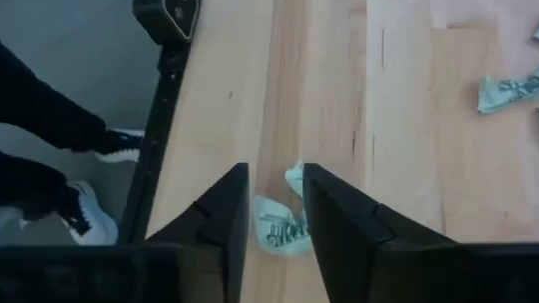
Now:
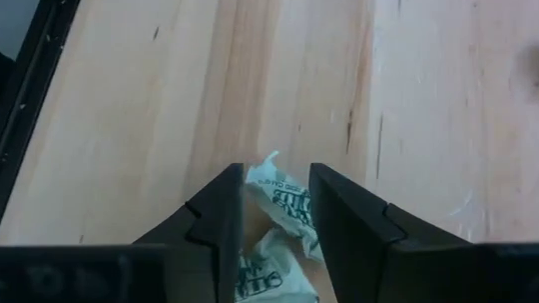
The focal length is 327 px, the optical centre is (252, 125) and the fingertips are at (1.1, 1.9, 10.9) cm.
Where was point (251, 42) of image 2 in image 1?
[289, 93]
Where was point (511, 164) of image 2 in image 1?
[458, 162]
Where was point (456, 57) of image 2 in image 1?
[420, 94]
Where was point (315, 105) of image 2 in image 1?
[331, 130]
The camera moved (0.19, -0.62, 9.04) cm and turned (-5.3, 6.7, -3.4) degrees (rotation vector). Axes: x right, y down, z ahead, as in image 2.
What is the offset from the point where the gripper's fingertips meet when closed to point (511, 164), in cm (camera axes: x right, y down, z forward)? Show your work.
Same point in image 1: (458, 162)
Lens distortion: small
Corrected for the turn = (458, 162) rotated by (5.3, -6.7, 3.4) degrees = (405, 140)
Parallax in x = 405 - 511 = -106 px
Pixels from centre = 405 - 252 = 153 px
Depth = (focal length × move right - pixels from centre × move ahead) / parallax = (327 × 0.19 - 153 × 9.04) / (-106) = (62.13 - 1383.12) / (-106) = -1320.99 / (-106) = 12.5 cm
Right of the camera ≈ 10.1 cm
Down from the camera ≈ 1.5 cm
Offset = (right, down, depth) - fingertips = (10.1, 1.5, 12.5) - (1.1, 1.9, 10.9) = (9.0, -0.4, 1.6) cm
Between the fingers? no
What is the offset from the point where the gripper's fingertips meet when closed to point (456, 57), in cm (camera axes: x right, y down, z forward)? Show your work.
Same point in image 1: (420, 94)
Lens distortion: small
Corrected for the turn = (420, 94) rotated by (5.3, -6.7, 3.4) degrees = (378, 74)
Parallax in x = 378 - 456 = -78 px
Pixels from centre = 378 - 252 = 126 px
Depth = (focal length × move right - pixels from centre × move ahead) / parallax = (327 × 0.19 - 126 × 9.04) / (-78) = (62.13 - 1139.04) / (-78) = -1076.91 / (-78) = 13.8 cm
Right of the camera = (x - centre x) × depth / focal length = (456 - 252) × 13.8 / 327 = 8.6 cm
Down from the camera = (y - centre y) × depth / focal length = (57 - 125) × 13.8 / 327 = -2.9 cm
Offset = (right, down, depth) - fingertips = (8.6, -2.9, 13.8) - (1.1, 1.9, 10.9) = (7.5, -4.8, 2.9) cm
Between the fingers? no
